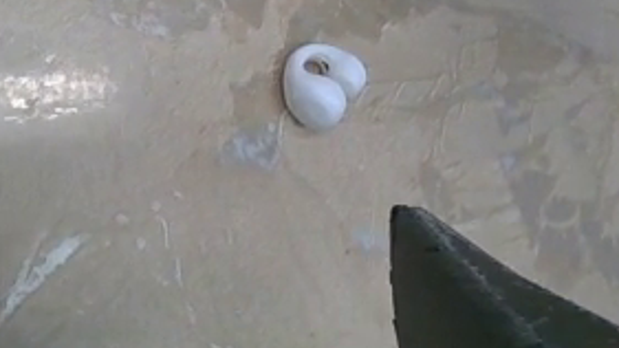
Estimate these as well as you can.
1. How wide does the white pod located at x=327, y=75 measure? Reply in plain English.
A grasp on the white pod located at x=327, y=75 requires a jaw opening of about 2 cm.
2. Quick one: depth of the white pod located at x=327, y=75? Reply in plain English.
The white pod located at x=327, y=75 has a depth from the camera of 25 cm.
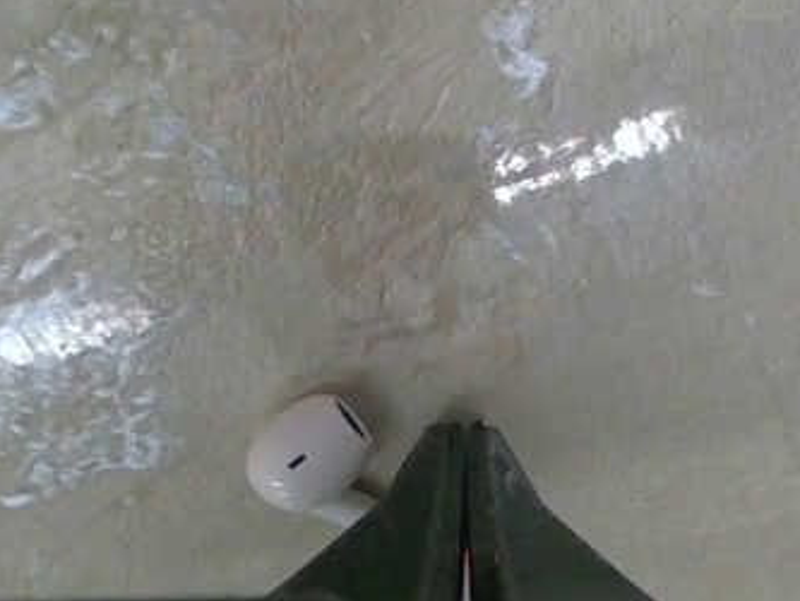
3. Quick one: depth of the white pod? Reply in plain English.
The white pod has a depth from the camera of 14 cm.
